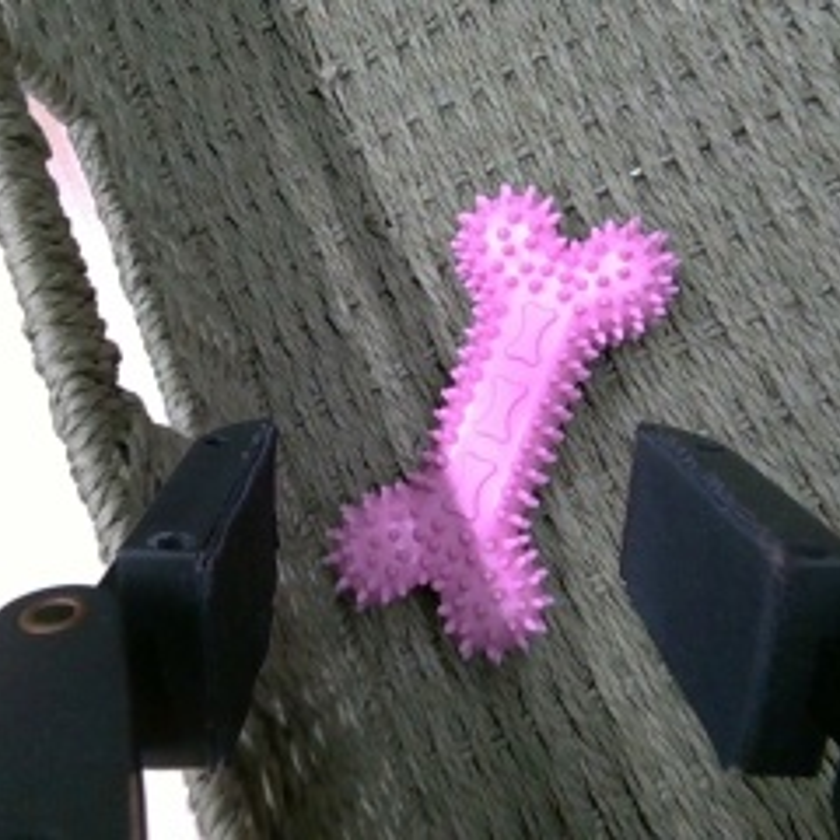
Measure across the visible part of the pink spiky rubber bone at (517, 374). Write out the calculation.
Actual size ≈ 9.4 cm
Opposite edges: (435, 591), (569, 241)
Size in pixels = √((569 − 435)² + (591 − 241)²) = 375 px
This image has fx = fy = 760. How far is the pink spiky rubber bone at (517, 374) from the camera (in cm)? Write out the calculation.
Distance from the camera = focal length × actual size ÷ size in pixels = 760 × 9.4 ÷ 375 = 19.1 cm
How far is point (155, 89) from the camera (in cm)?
24.9
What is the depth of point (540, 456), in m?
0.191
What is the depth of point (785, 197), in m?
0.212
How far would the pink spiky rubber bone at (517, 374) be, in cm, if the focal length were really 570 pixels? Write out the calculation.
Distance from the camera = focal length × actual size ÷ size in pixels = 570 × 9.4 ÷ 375 = 14.3 cm
